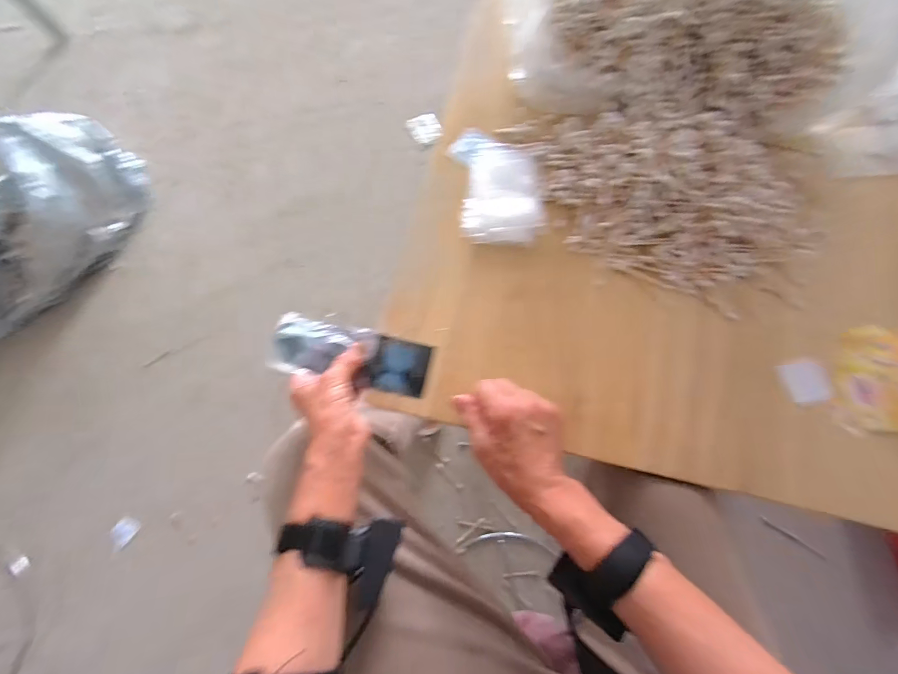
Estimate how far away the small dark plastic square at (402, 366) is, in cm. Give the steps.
Opposite edges: (406, 340), (393, 393)
Physical size ≈ 6.1 cm
Size in pixels = √((406 − 393)² + (393 − 340)²) = 55 px
Focal length ≈ 400 px
Depth = focal length × physical size ÷ size in pixels = 400 × 6.1 ÷ 55 = 44.4 cm
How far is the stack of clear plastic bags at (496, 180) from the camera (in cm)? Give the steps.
Opposite edges: (478, 131), (478, 244)
Physical size ≈ 13.7 cm
Size in pixels = 244 − 131 = 113 px
Depth = focal length × physical size ÷ size in pixels = 400 × 13.7 ÷ 113 = 48.5 cm
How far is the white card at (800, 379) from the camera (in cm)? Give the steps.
Opposite edges: (780, 381), (830, 381)
Physical size ≈ 5.1 cm
Size in pixels = 830 − 780 = 50 px
Depth = focal length × physical size ÷ size in pixels = 400 × 5.1 ÷ 50 = 40.8 cm
